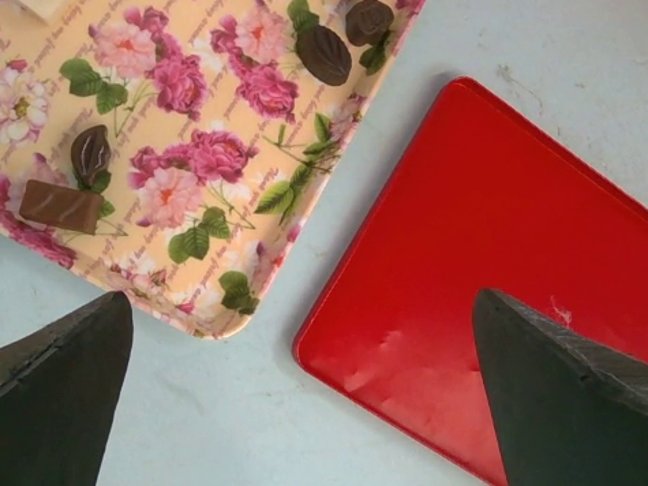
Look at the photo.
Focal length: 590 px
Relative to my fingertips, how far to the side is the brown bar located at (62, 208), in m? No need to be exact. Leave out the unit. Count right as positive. -0.12
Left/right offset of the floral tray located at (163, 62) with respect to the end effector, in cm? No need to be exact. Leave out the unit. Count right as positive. -8
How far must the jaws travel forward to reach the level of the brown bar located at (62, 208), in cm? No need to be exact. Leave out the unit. 11
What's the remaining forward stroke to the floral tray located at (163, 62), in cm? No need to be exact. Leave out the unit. 19
